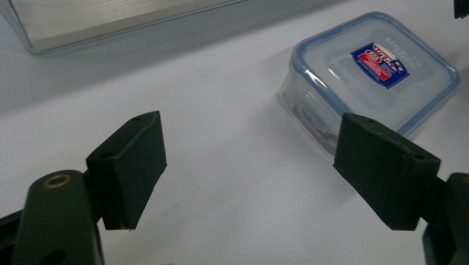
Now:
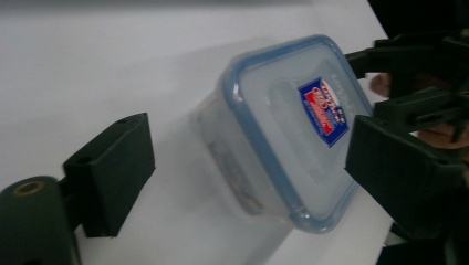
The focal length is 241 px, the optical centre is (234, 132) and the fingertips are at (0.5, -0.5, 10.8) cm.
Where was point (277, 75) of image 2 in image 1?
[331, 48]
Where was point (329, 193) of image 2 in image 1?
[392, 119]
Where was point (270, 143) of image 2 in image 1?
[331, 89]
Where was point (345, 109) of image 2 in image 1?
[404, 61]
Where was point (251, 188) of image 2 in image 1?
[327, 127]
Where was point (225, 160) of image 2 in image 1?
[305, 115]
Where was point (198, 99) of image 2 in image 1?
[280, 83]
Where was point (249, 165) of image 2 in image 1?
[321, 109]
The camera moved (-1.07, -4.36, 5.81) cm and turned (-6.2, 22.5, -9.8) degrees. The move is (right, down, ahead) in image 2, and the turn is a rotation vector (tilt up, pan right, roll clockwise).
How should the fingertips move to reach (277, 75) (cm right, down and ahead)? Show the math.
Same point in image 1: (331, 48)
Lens distortion: small
With the camera's turn undone = (331, 48) rotated by (6.2, -22.5, 9.8) degrees = (248, 35)
Parallax in y = 35 − 75 = -40 px
Pixels from centre = 35 − 132 = -97 px
Depth = (focal length × move down − pixels from centre × move ahead) / parallax = (241 × (-4.36) − (-97) × 5.81) / (-40) = (-1050.76 − (-563.57)) / (-40) = -487.19 / (-40) = 12.2 cm
Right of the camera = (x − centre x) × depth / focal length = (277 − 234) × 12.2 / 241 = 2.2 cm
Down from the camera = (y − centre y) × depth / focal length = (75 − 132) × 12.2 / 241 = -2.9 cm
Offset = (right, down, depth) − fingertips = (2.2, -2.9, 12.2) − (0.5, -0.5, 10.8) = (1.7, -2.4, 1.4) cm
Is that point where the fingertips would close? no
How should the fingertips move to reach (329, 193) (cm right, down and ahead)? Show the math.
Same point in image 1: (392, 119)
Lens distortion: small
With the camera's turn undone = (392, 119) rotated by (6.2, -22.5, 9.8) degrees = (283, 112)
Parallax in y = 112 − 193 = -81 px
Pixels from centre = 112 − 132 = -20 px
Depth = (focal length × move down − pixels from centre × move ahead) / parallax = (241 × (-4.36) − (-20) × 5.81) / (-81) = (-1050.76 − (-116.2)) / (-81) = -934.56 / (-81) = 11.5 cm
Right of the camera = (x − centre x) × depth / focal length = (329 − 234) × 11.5 / 241 = 4.5 cm
Down from the camera = (y − centre y) × depth / focal length = (193 − 132) × 11.5 / 241 = 2.9 cm
Offset = (right, down, depth) − fingertips = (4.5, 2.9, 11.5) − (0.5, -0.5, 10.8) = (4.0, 3.4, 0.7) cm
Is that point where the fingertips would close? no
